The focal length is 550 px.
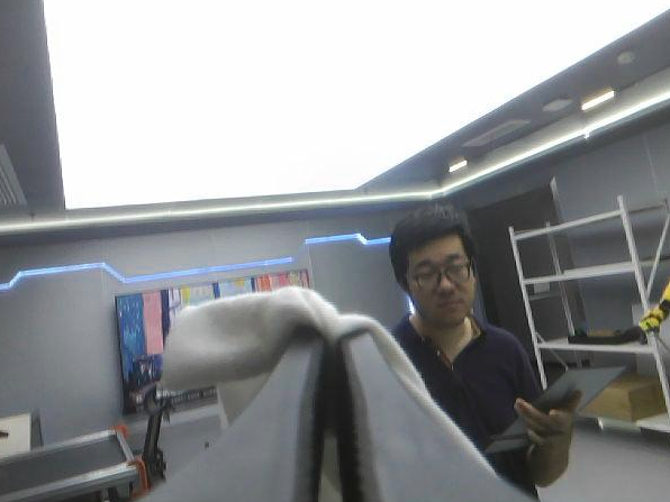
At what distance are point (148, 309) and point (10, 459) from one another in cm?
216.5

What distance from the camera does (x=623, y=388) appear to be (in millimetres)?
4384

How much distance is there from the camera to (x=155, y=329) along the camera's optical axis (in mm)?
4524

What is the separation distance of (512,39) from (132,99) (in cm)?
171.3

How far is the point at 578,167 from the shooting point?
499.7cm

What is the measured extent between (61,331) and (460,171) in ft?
12.158

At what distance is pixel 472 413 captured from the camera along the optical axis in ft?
3.704

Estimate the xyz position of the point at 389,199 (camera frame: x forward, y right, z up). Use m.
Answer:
(5.465, 0.539, 0.512)

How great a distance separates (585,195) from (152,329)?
3.877 meters

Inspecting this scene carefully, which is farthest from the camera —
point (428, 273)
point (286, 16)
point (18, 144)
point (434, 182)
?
point (434, 182)

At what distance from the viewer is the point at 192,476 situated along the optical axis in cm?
6.7

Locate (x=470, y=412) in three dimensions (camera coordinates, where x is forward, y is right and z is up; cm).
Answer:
(113.0, 26.7, -31.9)

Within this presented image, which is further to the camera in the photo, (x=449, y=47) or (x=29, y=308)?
(x=29, y=308)

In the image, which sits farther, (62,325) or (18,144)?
(62,325)

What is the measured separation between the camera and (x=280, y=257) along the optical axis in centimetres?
527.5

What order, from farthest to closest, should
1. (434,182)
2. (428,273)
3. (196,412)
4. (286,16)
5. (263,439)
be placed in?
(434,182) → (196,412) → (286,16) → (428,273) → (263,439)

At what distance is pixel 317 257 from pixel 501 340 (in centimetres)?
420.7

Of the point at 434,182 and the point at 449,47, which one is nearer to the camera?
the point at 449,47

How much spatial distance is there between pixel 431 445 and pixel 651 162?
5.039m

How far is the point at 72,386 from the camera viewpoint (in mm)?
4142

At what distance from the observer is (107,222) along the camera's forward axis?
4.572m

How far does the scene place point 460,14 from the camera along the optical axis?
2.121 meters

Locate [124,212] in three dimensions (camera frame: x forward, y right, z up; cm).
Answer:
(461.7, -175.4, 32.0)
